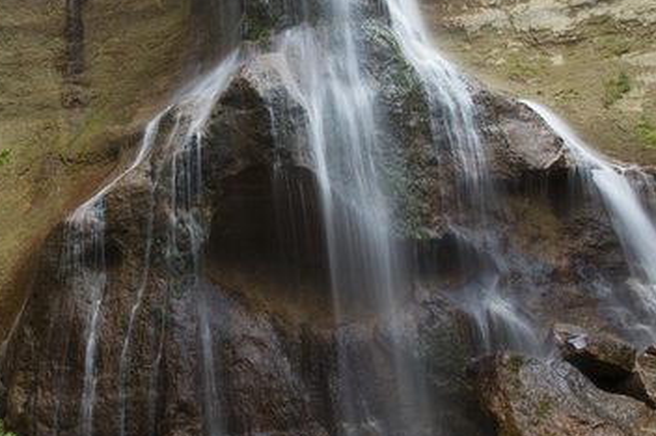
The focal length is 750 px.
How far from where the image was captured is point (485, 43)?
53.8 ft

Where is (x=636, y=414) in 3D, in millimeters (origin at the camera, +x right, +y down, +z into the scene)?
(3129, 2006, 8018)

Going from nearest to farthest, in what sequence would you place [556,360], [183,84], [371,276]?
[556,360] < [371,276] < [183,84]

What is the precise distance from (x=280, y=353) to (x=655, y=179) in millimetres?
6311

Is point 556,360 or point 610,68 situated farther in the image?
point 610,68

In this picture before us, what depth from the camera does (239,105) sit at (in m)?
10.4

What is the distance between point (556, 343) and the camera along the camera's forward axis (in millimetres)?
9174

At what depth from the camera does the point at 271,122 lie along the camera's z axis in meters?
10.3

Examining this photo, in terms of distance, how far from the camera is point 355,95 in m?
11.5

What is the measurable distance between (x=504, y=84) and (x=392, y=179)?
5.46 m

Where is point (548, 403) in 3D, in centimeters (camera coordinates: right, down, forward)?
(228, 193, 809)

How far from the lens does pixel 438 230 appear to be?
1049cm

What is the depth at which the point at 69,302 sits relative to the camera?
31.2ft

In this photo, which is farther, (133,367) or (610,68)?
(610,68)

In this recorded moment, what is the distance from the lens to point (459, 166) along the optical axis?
1113cm

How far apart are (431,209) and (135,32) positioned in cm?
849

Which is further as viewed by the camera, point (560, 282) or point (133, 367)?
point (560, 282)

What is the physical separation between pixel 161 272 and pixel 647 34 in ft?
36.8

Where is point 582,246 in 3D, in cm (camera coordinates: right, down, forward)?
(355, 40, 1096)

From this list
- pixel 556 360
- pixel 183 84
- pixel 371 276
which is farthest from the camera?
pixel 183 84

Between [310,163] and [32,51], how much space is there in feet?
27.6

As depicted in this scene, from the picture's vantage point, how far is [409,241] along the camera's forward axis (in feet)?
34.1

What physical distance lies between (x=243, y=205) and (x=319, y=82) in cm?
255
